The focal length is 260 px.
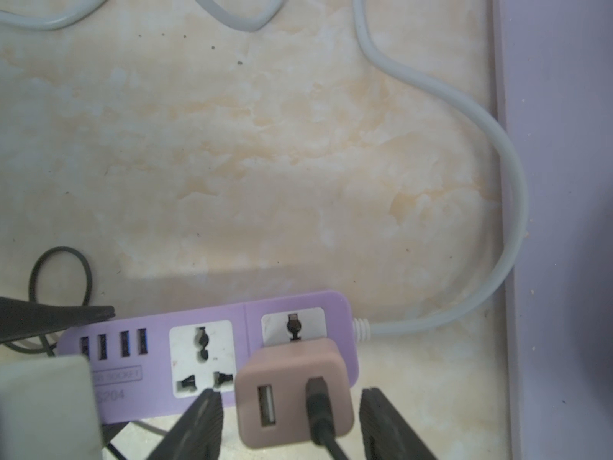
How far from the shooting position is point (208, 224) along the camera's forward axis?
165 millimetres

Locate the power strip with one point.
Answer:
(243, 330)

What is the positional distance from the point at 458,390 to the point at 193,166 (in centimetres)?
21.2

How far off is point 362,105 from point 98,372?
21.2 centimetres

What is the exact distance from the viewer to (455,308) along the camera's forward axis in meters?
0.163

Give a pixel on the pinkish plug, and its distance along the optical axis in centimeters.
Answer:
[291, 364], 9.3 centimeters

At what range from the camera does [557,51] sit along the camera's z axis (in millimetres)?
187

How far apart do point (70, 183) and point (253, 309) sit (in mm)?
153

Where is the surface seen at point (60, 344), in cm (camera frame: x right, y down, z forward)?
(-12.7, 5.5, 12.3)

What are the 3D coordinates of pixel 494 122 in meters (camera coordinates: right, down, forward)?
(0.118, -0.063, 0.171)

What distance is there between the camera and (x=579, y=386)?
16.0 centimetres

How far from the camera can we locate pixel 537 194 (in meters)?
0.174

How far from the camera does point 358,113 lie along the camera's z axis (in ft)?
0.586

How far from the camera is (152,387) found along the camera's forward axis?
4.84 inches

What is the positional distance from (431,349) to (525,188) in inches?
4.29

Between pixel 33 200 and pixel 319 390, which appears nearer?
pixel 319 390

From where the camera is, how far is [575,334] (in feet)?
0.537

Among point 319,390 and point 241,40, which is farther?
point 241,40
